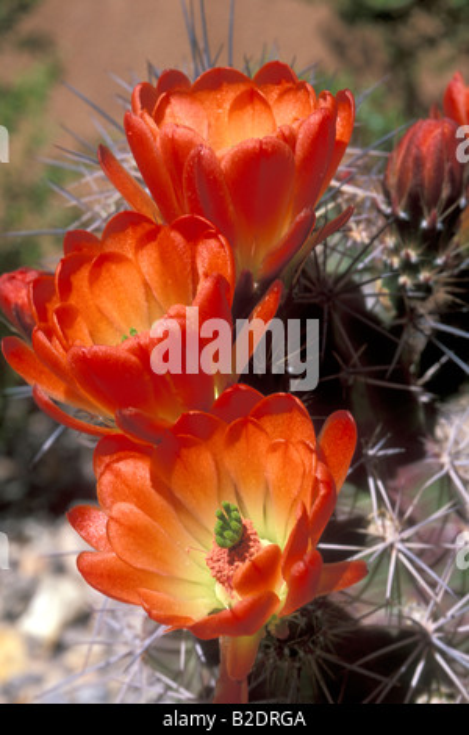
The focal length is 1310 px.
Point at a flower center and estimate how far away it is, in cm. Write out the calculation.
Position in the image: (232, 546)
Edge pixels: (224, 590), (235, 505)
Size in pixels = sqrt((235 - 224)^2 + (590 - 505)^2) = 86 px
Actual size: about 1.5 cm
Depth = focal length * actual size / size in pixels = 1310 * 1.5 / 86 = 22.8 cm
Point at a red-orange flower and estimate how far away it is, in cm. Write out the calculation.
Position in the image: (238, 491)
Edge pixels: (116, 598), (354, 423)
Size in pixels = sqrt((354 - 116)^2 + (598 - 423)^2) = 295 px
Actual size: about 5.0 cm
Depth = focal length * actual size / size in pixels = 1310 * 5.0 / 295 = 22.2 cm
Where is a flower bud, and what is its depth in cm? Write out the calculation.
Position in the image: (426, 174)
Edge pixels: (415, 225), (435, 119)
Size in pixels = sqrt((435 - 415)^2 + (225 - 119)^2) = 108 px
Actual size: about 2.3 cm
Depth = focal length * actual size / size in pixels = 1310 * 2.3 / 108 = 27.9 cm
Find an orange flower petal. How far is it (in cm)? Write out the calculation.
Position in the image: (260, 191)
Edge pixels: (258, 263), (263, 138)
Size in pixels = sqrt((263 - 258)^2 + (263 - 138)^2) = 125 px
Actual size: about 2.1 cm
Depth = focal length * actual size / size in pixels = 1310 * 2.1 / 125 = 22.0 cm
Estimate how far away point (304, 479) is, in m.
0.219
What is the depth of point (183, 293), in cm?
23.6
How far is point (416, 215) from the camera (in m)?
0.292
